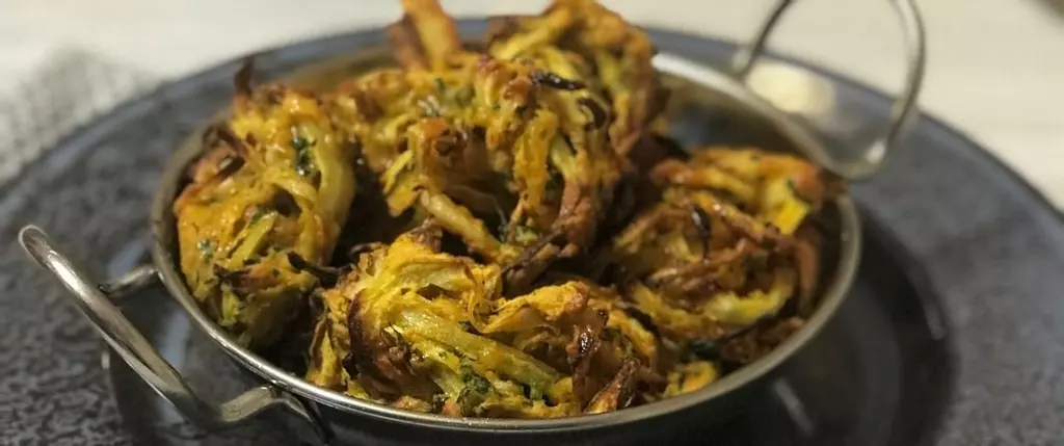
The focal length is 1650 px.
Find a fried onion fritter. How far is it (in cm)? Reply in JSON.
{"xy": [263, 211], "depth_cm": 34.8}
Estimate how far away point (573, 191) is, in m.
0.35
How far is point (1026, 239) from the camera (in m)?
0.42
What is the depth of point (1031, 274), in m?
0.41
